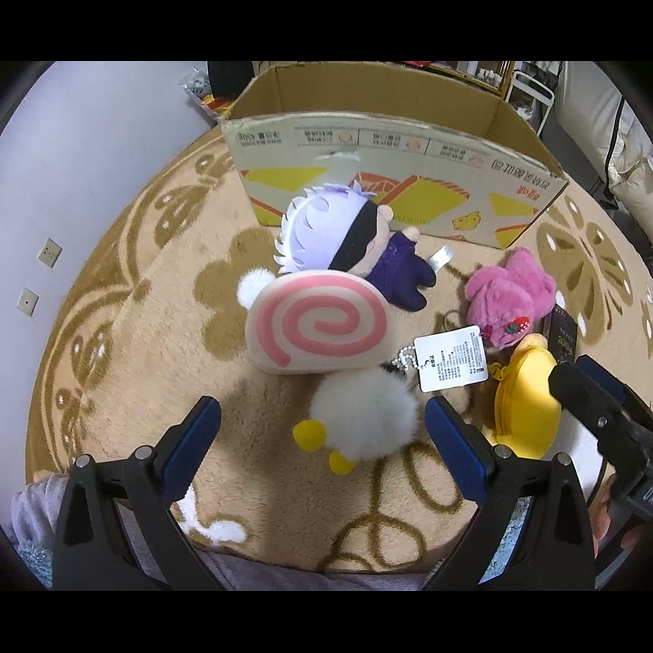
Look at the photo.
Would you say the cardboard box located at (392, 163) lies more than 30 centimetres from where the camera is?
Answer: nope
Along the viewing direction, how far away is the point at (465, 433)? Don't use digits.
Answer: eight centimetres
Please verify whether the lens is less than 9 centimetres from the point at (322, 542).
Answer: nope
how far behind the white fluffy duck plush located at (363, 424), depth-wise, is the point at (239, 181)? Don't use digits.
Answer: eleven centimetres
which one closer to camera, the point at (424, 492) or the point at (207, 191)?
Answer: the point at (424, 492)
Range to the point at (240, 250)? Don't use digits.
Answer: twenty centimetres
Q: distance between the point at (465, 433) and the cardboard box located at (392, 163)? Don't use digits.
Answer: fifteen centimetres
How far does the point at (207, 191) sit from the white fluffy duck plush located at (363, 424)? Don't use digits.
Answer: twenty-nine centimetres
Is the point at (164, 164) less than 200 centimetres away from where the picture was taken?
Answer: yep
